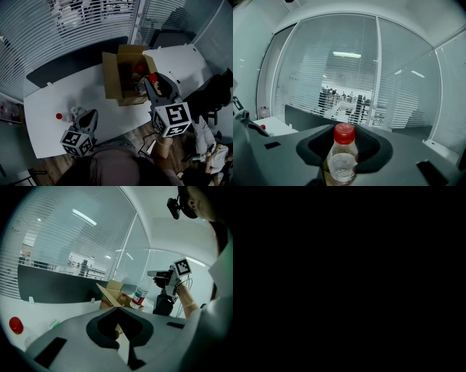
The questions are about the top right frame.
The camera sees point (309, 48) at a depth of 22.4 in.
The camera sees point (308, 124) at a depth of 19.4 in.
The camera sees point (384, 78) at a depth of 20.9 in.
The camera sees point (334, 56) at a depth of 22.3 in.
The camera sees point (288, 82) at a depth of 22.5 in.
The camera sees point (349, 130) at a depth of 3.7 in.
